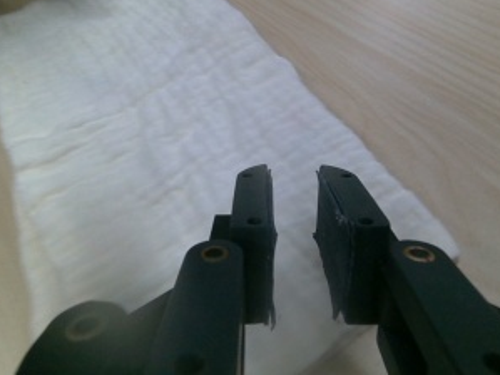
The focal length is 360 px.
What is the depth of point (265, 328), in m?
0.099
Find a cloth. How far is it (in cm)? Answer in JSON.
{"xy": [151, 99], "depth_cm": 18.7}
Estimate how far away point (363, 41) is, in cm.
19.1
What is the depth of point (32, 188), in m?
0.169
